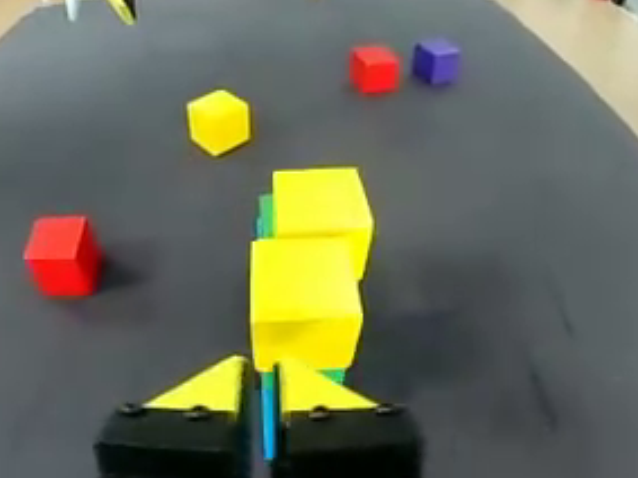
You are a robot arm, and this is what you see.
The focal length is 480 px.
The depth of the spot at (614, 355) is 8.5 in.
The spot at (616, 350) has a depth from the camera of 8.6 in.
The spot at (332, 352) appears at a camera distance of 5.4 in.
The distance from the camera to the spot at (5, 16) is 102.6 in.
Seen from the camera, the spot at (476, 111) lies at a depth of 14.7 in.
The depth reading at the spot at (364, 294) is 9.6 in.
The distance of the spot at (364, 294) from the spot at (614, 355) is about 5.7 in.
